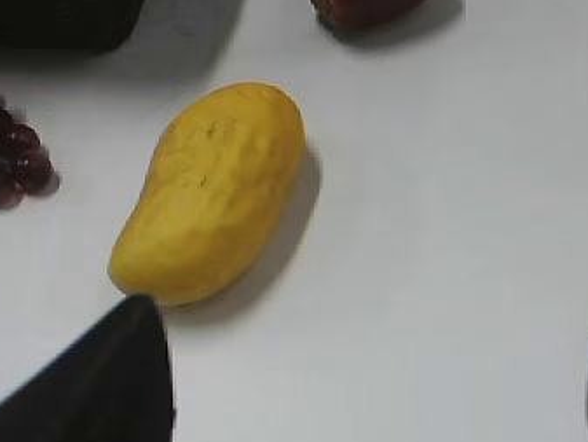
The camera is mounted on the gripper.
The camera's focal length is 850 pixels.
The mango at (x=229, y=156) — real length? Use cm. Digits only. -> 10.8
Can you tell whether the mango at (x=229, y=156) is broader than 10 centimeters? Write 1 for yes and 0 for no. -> 0
